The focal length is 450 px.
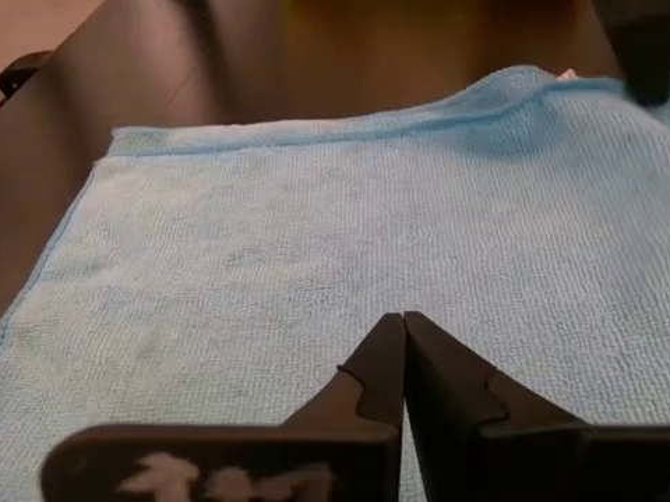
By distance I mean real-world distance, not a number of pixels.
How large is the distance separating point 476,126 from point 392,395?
189mm

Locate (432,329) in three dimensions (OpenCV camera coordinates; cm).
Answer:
(2.0, 1.6, 9.3)

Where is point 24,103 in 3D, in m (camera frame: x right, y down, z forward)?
(-0.208, -0.099, 0.311)

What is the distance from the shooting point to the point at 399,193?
202 millimetres

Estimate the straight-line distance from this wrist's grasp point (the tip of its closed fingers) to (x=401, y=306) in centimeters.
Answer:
5.8

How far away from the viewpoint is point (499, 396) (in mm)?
64

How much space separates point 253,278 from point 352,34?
20.1 centimetres

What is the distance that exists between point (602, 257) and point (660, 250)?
0.85 inches

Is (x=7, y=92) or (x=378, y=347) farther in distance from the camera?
(x=7, y=92)

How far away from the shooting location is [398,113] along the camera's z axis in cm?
23.9

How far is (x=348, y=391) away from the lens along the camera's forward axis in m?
0.066

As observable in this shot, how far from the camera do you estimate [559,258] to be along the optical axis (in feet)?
0.550

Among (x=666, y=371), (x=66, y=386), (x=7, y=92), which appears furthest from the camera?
(x=7, y=92)

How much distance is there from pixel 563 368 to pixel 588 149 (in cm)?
10.9

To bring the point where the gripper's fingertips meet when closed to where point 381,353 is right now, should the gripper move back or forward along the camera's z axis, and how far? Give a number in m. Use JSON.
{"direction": "back", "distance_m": 0.028}

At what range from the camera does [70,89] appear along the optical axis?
31.3cm

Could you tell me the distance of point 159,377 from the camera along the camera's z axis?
0.164 metres

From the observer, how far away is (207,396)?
6.16 inches

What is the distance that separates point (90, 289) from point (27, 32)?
3129mm

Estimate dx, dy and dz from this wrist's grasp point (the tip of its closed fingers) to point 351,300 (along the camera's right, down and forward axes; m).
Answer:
(-0.009, -0.001, 0.063)

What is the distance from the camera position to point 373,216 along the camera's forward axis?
0.196 meters

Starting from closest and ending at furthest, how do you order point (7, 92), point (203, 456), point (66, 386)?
point (203, 456)
point (66, 386)
point (7, 92)

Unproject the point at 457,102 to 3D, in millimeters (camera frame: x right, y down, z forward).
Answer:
(64, -77, 234)

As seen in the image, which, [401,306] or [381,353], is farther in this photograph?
[401,306]

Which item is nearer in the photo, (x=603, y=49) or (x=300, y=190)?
(x=300, y=190)

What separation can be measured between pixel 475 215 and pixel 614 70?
0.131 meters

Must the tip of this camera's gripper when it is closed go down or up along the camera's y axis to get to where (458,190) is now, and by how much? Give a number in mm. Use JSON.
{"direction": "up", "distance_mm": 46}
